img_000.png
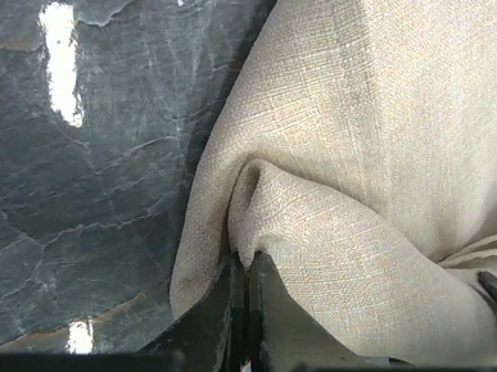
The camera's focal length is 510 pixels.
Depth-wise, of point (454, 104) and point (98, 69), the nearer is point (98, 69).
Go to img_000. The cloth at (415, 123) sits 192 mm from the camera.
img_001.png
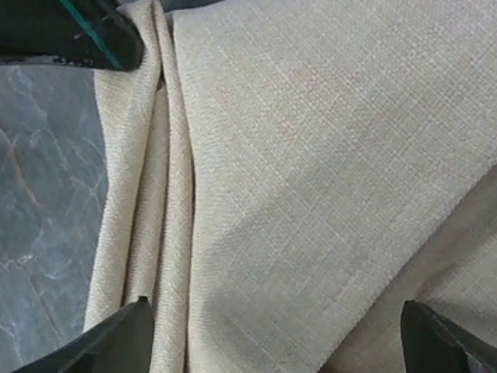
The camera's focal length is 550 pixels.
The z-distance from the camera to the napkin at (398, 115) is 127 mm.
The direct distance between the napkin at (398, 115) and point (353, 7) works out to 30 mm.
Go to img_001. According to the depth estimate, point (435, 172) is 124 mm from the camera.
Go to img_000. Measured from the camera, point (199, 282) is 150 mm away.
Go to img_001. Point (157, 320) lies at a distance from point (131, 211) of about 38 mm.
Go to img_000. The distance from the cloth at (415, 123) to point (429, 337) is 85 mm.
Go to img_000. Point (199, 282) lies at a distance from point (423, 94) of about 109 mm.
